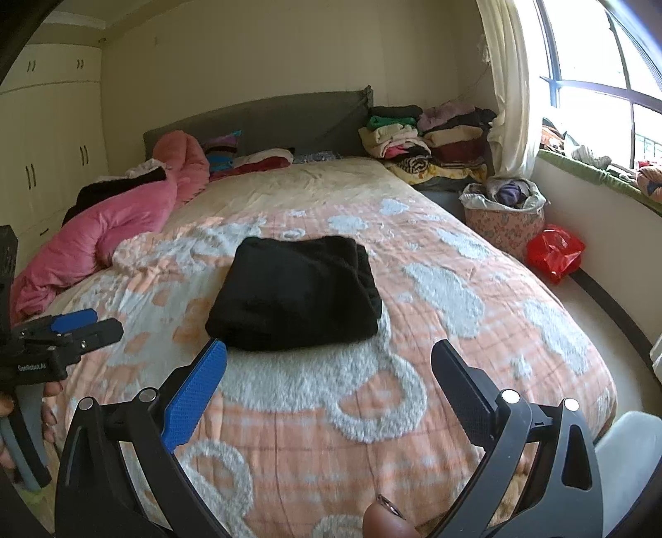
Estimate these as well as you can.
Would you say the surface at <471, 276> lies more than 0.9 metres from where the camera is? (Y/N) N.
Quick one: depth of the surface at <423, 114>? Report lengths in meters. A rough figure will do. Number only. 1.49
which is nearer, the surface at <164, 323> or the surface at <406, 68> surface at <164, 323>
I'd like the distance from the camera to the surface at <181, 168>. Report lengths in meters. A rough figure will do. Number only. 1.46
What's the camera depth reading for the surface at <519, 309>? Report lengths in meters. A rough figure will do. Number only. 0.29
From this vantage point, how far off is the surface at <256, 354>? Report lengths in meters. A rough figure will do. Number only. 0.27
what is distance between the surface at <164, 323> and the surface at <423, 114>
Report lengths in meters. A rough figure will do. Number only. 1.92
